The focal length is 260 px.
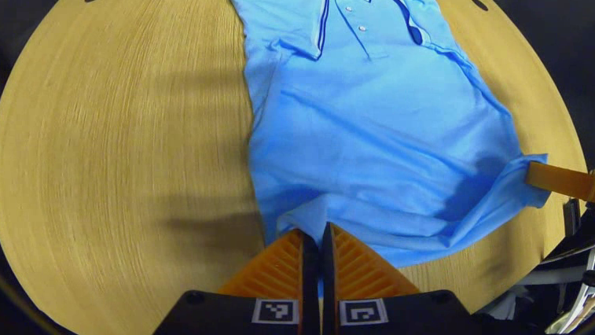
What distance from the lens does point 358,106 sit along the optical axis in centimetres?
24.5

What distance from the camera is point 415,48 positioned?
0.28 m

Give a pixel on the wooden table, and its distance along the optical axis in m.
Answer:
(114, 142), 0.202 m

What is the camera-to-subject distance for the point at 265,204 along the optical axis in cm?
20.6

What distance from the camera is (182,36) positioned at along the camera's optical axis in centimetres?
24.6

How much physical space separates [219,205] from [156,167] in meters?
0.07

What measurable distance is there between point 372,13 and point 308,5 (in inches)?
3.82

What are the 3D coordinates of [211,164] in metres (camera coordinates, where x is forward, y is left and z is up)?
(0.213, 0.075, 0.001)

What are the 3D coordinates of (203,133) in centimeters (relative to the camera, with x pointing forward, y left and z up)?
(21.9, 8.7, 3.3)

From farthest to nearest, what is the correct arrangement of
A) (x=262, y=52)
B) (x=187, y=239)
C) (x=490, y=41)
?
(x=490, y=41) > (x=262, y=52) > (x=187, y=239)

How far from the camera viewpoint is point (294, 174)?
8.46 inches

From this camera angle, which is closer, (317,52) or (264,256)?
(264,256)

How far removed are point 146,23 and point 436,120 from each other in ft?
1.34

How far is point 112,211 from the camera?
0.19m

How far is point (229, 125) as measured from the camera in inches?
8.84

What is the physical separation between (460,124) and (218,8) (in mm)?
366

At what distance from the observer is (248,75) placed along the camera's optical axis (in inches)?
9.31

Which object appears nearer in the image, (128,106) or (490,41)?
(128,106)

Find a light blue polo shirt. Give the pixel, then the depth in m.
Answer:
[365,120], 0.240 m
